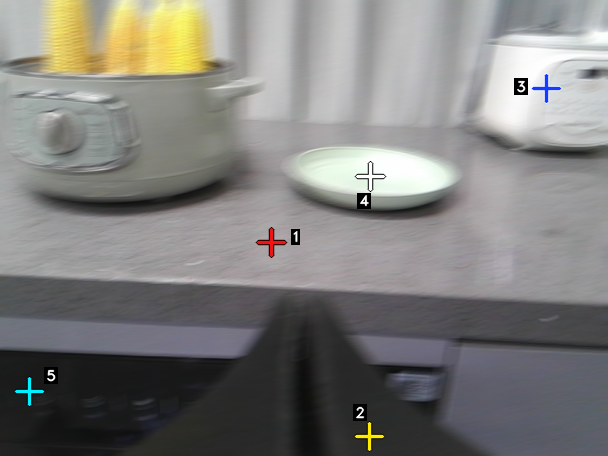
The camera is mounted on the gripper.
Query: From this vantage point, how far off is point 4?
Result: Point 4 sits about 616 millimetres away.
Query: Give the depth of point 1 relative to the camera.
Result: 439 millimetres from the camera.
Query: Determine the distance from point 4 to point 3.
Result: Looks like 330 millimetres.
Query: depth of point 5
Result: 436 millimetres from the camera.
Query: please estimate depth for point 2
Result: Maybe 63 millimetres.
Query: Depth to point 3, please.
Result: 719 millimetres.
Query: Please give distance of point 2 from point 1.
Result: About 378 millimetres.
